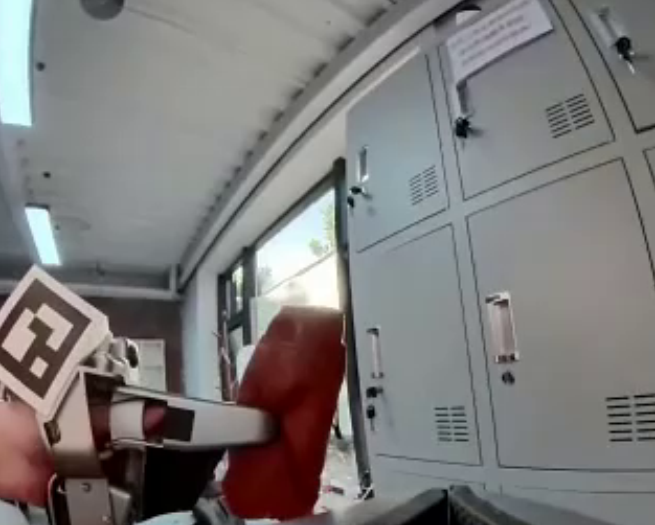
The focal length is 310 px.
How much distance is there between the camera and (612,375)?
257 millimetres

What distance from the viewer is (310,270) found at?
244.8cm

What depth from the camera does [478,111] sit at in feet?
1.708

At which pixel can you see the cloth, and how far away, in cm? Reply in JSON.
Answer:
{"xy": [294, 413], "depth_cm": 20.0}

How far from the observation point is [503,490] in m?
0.339

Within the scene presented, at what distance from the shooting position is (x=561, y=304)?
33.4 cm

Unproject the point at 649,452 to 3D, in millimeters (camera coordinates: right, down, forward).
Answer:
(358, 214, 191)

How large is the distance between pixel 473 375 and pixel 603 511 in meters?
0.277

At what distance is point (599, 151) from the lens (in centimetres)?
32.6

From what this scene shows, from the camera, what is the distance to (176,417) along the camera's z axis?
18.2cm

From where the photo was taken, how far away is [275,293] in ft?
9.514

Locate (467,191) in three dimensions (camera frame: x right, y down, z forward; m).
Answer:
(0.228, -0.129, 0.506)

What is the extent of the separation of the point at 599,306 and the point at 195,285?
4.122 metres

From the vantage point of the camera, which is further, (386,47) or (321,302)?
(321,302)

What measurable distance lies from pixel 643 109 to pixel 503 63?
28.2cm

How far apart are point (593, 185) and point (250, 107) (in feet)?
7.372

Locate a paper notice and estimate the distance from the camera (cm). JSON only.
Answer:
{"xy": [499, 38], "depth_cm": 51.4}

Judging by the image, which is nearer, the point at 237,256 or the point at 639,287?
the point at 639,287

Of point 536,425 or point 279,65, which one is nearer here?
point 536,425
